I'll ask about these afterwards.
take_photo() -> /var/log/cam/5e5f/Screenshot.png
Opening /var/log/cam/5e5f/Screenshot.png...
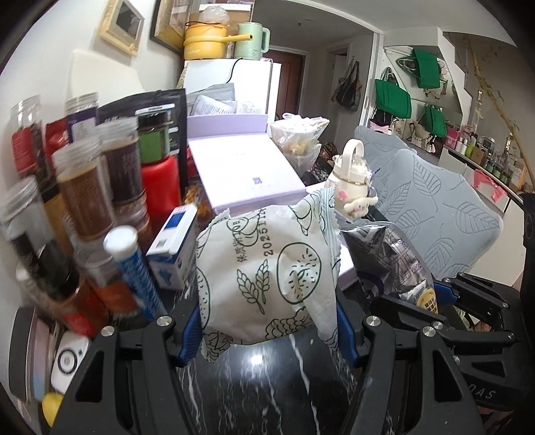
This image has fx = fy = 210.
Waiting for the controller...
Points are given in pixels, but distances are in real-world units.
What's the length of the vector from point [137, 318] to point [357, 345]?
My estimate is 28.3 cm.
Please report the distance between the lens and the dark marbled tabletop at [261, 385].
18.5 cm or so.
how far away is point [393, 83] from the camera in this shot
It's 139.2 cm away.
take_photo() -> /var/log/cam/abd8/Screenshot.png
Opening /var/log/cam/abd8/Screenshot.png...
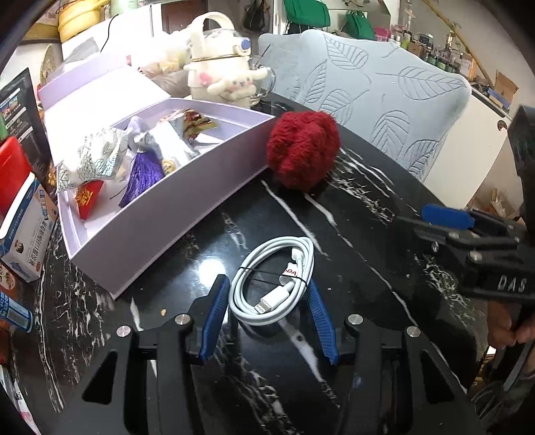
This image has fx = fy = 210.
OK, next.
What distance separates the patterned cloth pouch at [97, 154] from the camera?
The camera is 13.8 cm from the patterned cloth pouch at [97, 154].
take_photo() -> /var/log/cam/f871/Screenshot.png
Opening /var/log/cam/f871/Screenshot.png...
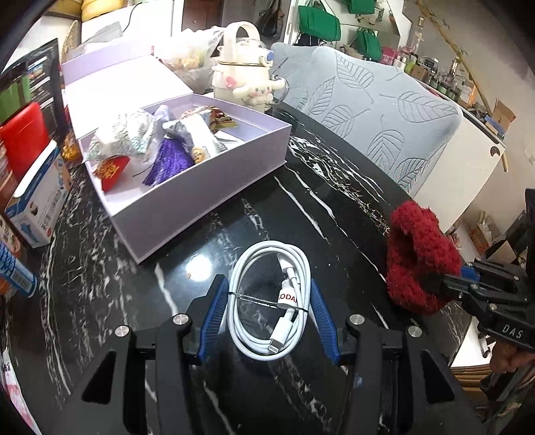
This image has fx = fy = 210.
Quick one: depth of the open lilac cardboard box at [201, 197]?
That's 18.0 cm.
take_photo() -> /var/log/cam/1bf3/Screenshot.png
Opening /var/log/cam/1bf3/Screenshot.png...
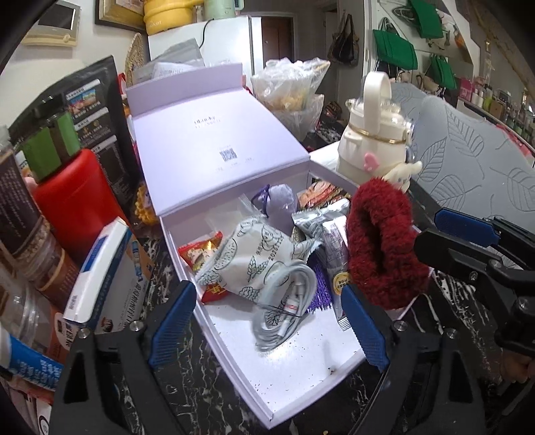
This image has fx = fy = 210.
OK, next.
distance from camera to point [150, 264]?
Roughly 21.9 cm from the viewpoint.
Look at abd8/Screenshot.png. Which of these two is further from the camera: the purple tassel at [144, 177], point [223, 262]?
The purple tassel at [144, 177] is more distant.
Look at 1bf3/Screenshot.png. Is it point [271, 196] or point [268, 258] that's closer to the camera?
Point [268, 258] is closer to the camera.
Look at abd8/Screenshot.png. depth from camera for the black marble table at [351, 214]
18.7 cm from the camera.
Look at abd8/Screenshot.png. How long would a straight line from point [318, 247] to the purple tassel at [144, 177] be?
~19.8 cm
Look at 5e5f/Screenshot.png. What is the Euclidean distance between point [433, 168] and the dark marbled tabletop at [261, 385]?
approx 71.9 cm
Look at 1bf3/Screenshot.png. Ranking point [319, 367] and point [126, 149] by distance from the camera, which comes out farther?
Point [126, 149] sits farther back.
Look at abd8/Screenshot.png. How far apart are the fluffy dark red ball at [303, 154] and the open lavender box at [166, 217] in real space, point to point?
11.9 cm or so.
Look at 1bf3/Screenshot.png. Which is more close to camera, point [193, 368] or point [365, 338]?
Pretty sure it's point [365, 338].
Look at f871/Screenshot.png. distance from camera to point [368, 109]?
The camera is 39.3 cm from point [368, 109].
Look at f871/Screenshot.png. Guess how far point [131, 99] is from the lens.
Looks like 24.0 cm.
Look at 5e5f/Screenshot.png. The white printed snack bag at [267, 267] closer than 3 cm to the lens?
No
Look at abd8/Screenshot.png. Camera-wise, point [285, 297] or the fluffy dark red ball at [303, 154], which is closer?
point [285, 297]
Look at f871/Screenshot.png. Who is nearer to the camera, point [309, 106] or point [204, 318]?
Closer: point [204, 318]
